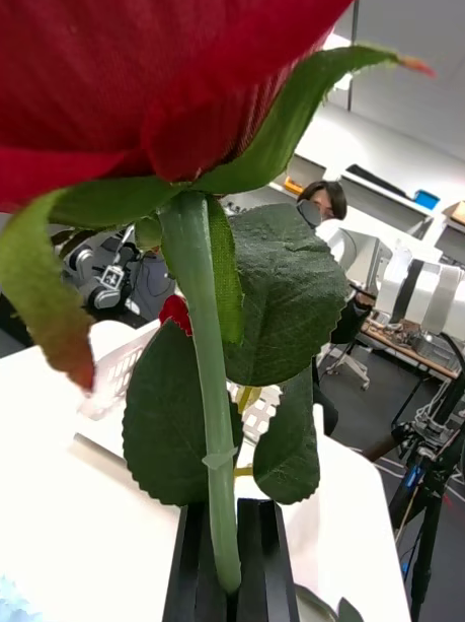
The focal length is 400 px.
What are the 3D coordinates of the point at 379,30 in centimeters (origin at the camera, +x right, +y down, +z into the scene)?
(126.1, -240.5, 336.9)

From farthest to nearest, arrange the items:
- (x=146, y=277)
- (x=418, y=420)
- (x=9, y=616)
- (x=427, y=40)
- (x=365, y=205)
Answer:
(x=365, y=205)
(x=427, y=40)
(x=146, y=277)
(x=418, y=420)
(x=9, y=616)

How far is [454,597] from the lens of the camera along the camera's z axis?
68.45 inches

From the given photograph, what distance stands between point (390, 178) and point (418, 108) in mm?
803

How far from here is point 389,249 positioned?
48.2cm

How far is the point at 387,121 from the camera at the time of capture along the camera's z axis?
185.31 inches

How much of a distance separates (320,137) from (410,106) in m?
1.035

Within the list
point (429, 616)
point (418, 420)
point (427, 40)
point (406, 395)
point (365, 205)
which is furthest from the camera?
point (365, 205)

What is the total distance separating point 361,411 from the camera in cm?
321.2

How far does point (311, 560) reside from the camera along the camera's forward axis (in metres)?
0.554

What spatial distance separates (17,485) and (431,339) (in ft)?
9.256

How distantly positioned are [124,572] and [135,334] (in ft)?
1.182

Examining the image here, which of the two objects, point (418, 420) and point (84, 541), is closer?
point (84, 541)

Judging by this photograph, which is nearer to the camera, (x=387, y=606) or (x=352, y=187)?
(x=387, y=606)

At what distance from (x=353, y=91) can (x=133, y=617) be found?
512.9cm

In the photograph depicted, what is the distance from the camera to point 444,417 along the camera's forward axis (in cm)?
107.9

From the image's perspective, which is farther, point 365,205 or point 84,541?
point 365,205

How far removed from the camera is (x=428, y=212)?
14.767 feet

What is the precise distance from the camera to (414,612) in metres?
1.296

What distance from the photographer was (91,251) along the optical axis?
6.616 feet

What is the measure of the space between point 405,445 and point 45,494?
1028 millimetres

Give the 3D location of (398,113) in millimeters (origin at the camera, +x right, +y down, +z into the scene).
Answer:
(1880, -2241, 4451)

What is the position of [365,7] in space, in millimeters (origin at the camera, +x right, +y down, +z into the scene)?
(1080, -2471, 3196)
